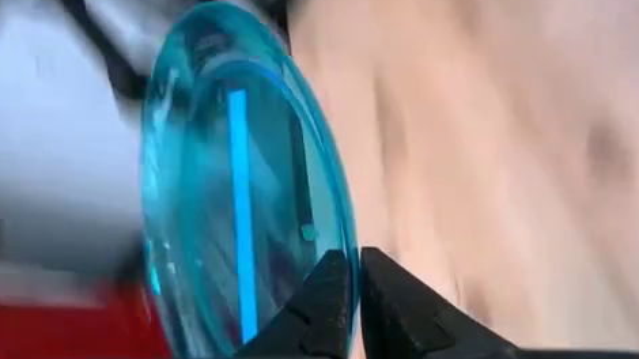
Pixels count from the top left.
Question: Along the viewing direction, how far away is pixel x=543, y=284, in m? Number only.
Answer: 0.237

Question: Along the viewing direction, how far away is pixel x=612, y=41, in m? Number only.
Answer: 0.247

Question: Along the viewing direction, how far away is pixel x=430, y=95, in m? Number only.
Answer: 0.346

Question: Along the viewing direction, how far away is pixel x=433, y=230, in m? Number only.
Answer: 0.306

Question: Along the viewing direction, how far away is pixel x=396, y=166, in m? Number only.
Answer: 0.353

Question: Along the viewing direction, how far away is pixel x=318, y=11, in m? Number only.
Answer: 0.535

